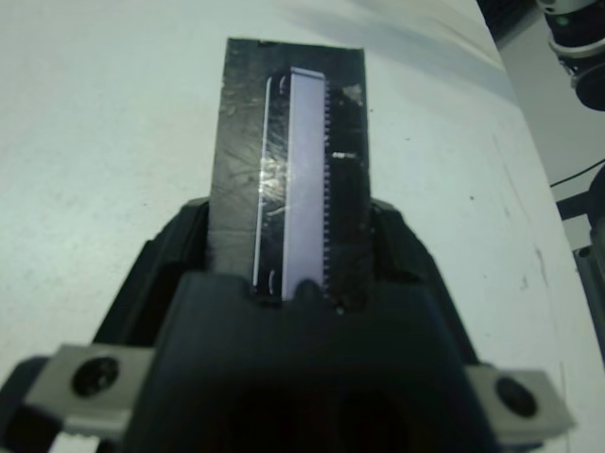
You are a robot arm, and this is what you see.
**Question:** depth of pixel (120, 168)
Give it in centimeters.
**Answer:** About 11.8 centimeters.

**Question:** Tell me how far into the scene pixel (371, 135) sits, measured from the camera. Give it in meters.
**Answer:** About 0.183 meters.

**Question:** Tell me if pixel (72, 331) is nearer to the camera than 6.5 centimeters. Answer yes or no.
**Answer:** No.

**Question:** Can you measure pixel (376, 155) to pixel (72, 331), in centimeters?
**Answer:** About 17.4 centimeters.

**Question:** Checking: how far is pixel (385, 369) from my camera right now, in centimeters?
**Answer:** About 4.4 centimeters.

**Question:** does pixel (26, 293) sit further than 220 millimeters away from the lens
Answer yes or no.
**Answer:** No.

